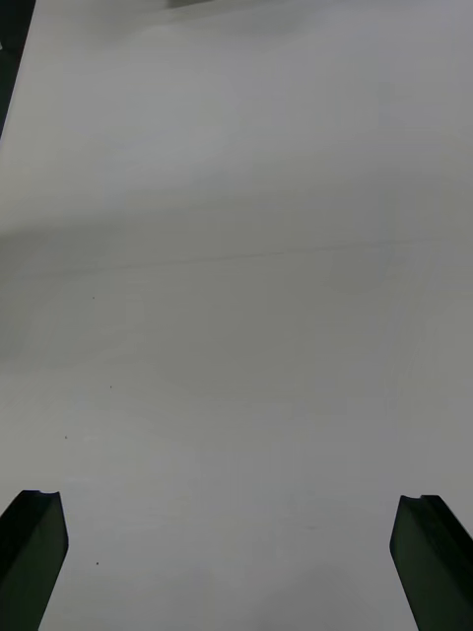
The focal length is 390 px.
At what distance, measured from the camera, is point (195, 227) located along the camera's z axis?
46.9cm

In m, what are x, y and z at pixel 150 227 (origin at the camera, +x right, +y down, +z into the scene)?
(-0.100, -0.111, 0.479)

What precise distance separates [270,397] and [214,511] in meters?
0.12

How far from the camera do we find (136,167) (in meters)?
0.52

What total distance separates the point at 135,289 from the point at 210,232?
11.1 centimetres

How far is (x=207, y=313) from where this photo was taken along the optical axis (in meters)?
0.43

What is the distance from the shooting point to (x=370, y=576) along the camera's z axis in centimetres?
31.8

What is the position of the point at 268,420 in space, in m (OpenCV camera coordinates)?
(0.036, 0.101, 0.375)

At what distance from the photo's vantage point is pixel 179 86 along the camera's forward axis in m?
0.57

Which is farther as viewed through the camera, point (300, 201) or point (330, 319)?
point (300, 201)

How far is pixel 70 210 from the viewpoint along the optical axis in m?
0.51

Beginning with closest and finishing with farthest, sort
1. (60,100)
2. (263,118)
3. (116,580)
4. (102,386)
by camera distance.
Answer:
(116,580), (102,386), (263,118), (60,100)

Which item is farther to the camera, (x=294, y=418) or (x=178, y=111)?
(x=178, y=111)

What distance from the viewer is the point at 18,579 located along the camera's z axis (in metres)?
0.08

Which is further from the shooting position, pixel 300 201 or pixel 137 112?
pixel 137 112

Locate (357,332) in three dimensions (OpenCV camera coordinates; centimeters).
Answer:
(12.8, 1.6, 39.3)

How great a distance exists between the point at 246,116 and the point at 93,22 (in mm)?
372

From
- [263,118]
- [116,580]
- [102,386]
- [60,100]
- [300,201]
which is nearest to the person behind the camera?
[116,580]

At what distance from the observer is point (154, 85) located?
57.5 centimetres

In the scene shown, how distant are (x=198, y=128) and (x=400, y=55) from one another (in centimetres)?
29.4

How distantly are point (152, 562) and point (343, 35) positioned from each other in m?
0.70

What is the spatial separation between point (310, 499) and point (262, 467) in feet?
0.17

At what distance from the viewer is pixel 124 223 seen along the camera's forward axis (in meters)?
0.49
